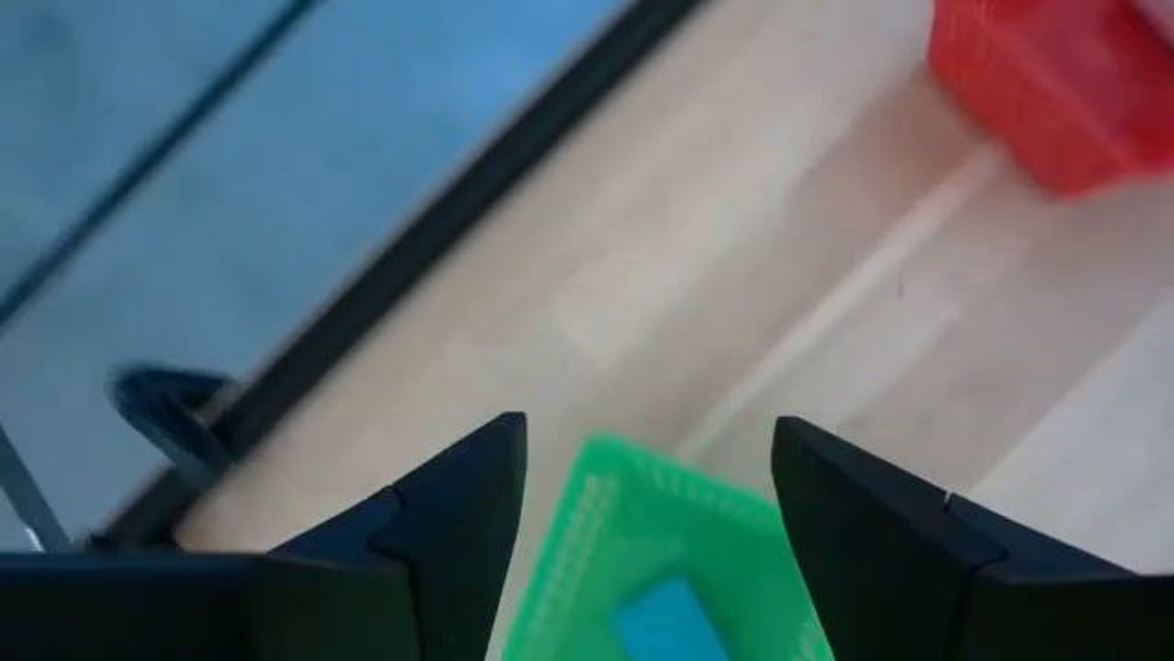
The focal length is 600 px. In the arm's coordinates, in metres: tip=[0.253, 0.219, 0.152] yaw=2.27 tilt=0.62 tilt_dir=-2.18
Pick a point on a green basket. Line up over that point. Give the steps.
Green basket: at (653, 524)
Where the gripper would land: (678, 463)
Gap right in the picture ~ -0.014 m
Gap up in the picture ~ -0.024 m
Picture right, in the arm's axes = (cos(yaw), sin(yaw)) = (cos(2.27), sin(2.27)) = (-0.644, 0.765)
Picture up, in the arm's axes = (-sin(yaw), cos(yaw)) = (-0.765, -0.644)
Move = gap right * picture right + gap up * picture up = -0.014 * (-0.644, 0.765) + (-0.024) * (-0.765, -0.644) = (0.027, 0.005) m
Target = tip + move = (0.253, 0.219) + (0.027, 0.005) = (0.280, 0.224) m
Length of the move = sqrt(0.027**2 + 0.005**2) = 0.027 m
Already lined up (within 0.02 m)? 0.027 >= 0.02, so no
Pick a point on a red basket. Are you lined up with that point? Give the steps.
Red basket: at (1004, 67)
Where the gripper would land: (678, 463)
Gap right in the picture ~ 0.129 m
Gap up in the picture ~ 0.145 m
Picture right, in the arm's axes = (cos(yaw), sin(yaw)) = (cos(2.27), sin(2.27)) = (-0.644, 0.765)
Picture up, in the arm's axes = (-sin(yaw), cos(yaw)) = (-0.765, -0.644)
Move = gap right * picture right + gap up * picture up = 0.129 * (-0.644, 0.765) + 0.145 * (-0.765, -0.644) = (-0.194, 0.005) m
Target = tip + move = (0.253, 0.219) + (-0.194, 0.005) = (0.059, 0.224) m
Length of the move = sqrt((-0.194)**2 + 0.005**2) = 0.194 m
Lined up (within 0.02 m)? 0.194 >= 0.02, so no
